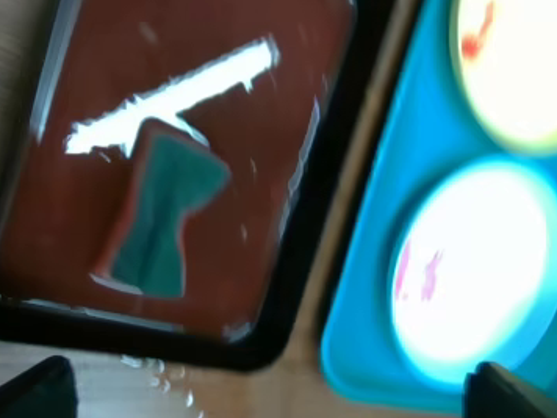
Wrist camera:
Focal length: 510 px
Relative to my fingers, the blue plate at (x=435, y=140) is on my right.
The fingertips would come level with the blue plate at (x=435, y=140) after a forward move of 303 millimetres.
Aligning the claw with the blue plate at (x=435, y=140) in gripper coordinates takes 125 millimetres right and 56 millimetres down.
